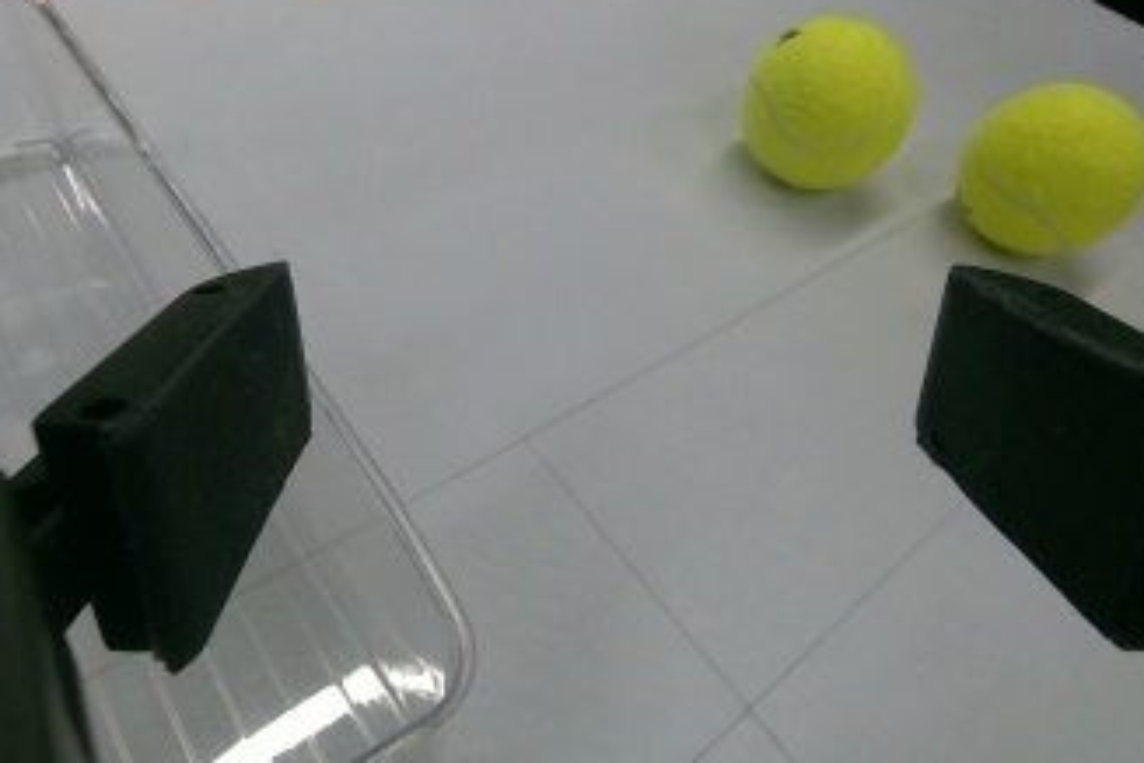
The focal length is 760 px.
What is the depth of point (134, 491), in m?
0.07
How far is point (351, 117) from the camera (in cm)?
30.0
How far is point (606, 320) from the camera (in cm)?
25.4
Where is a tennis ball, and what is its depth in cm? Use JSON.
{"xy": [830, 85], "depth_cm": 27.7}
